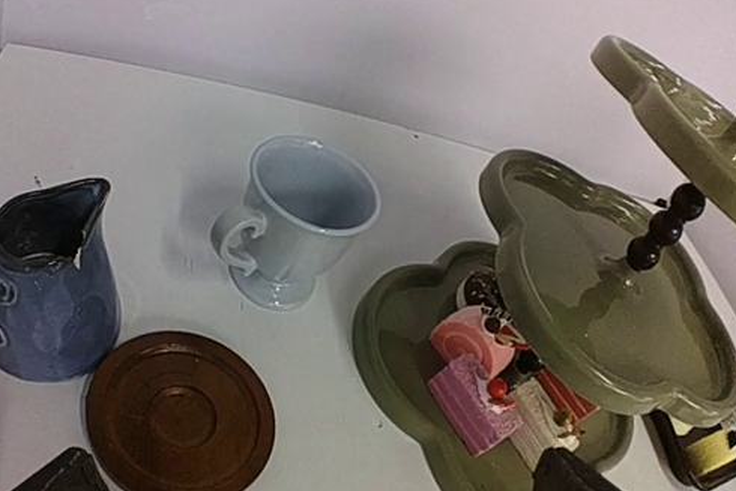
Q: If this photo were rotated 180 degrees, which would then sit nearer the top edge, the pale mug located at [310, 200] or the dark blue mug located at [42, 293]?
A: the dark blue mug
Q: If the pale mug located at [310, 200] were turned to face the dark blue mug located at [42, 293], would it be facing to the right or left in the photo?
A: left
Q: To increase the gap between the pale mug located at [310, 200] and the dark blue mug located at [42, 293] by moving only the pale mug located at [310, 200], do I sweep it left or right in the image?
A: right
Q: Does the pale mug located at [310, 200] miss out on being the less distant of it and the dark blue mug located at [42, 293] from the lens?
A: yes
